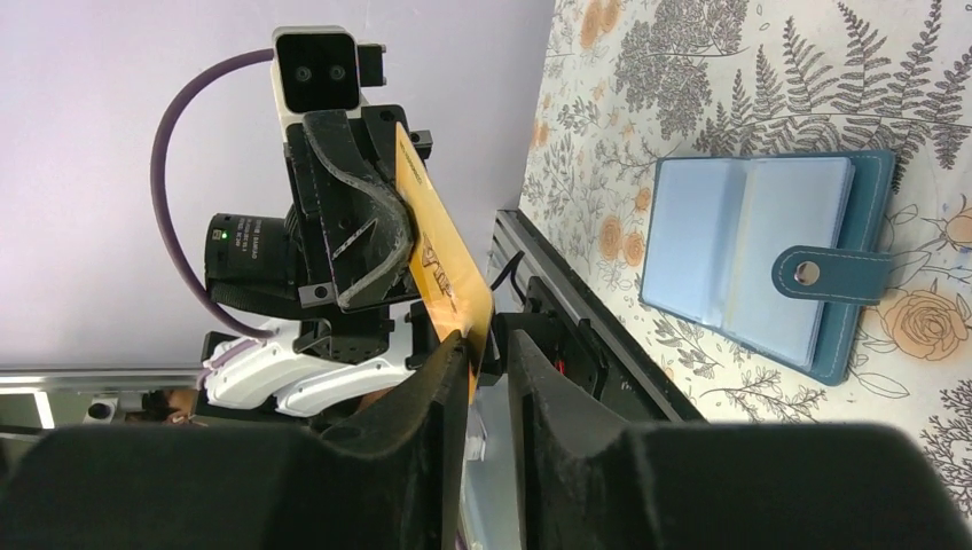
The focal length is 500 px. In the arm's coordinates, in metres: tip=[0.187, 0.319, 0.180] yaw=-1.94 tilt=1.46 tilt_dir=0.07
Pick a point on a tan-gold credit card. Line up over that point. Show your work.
Tan-gold credit card: pixel (454, 289)
Going straight down, the gripper lands at: (919, 352)
Gap right in the image ≈ 0.000 m
Gap up in the image ≈ 0.016 m
Image right, in the arm's axes = (cos(yaw), sin(yaw)) = (cos(-1.94), sin(-1.94)) = (-0.361, -0.933)
Image up, in the arm's axes = (-sin(yaw), cos(yaw)) = (0.933, -0.361)
Move = gap right × image right + gap up × image up = 0.000 × (-0.361, -0.933) + 0.016 × (0.933, -0.361) = (0.015, -0.006) m
Goal = tip + move = (0.187, 0.319) + (0.015, -0.006) = (0.202, 0.313) m
Distance to move = √(0.015² + (-0.006)²) = 0.016 m
Already lined up (within 0.02 m)? 0.016 < 0.02, so yes
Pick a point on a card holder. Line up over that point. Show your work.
Card holder: pixel (794, 252)
Going straight down, the gripper lands at: (919, 352)
Gap right in the image ≈ -0.004 m
Gap up in the image ≈ 0.039 m
Image right, in the arm's axes = (cos(yaw), sin(yaw)) = (cos(-1.94), sin(-1.94)) = (-0.361, -0.933)
Image up, in the arm's axes = (-sin(yaw), cos(yaw)) = (0.933, -0.361)
Move = gap right × image right + gap up × image up = -0.004 × (-0.361, -0.933) + 0.039 × (0.933, -0.361) = (0.038, -0.010) m
Goal = tip + move = (0.187, 0.319) + (0.038, -0.010) = (0.225, 0.309) m
Distance to move = √(0.038² + (-0.010)²) = 0.039 m
Already lined up (within 0.02 m)? 0.039 ≥ 0.02, so no
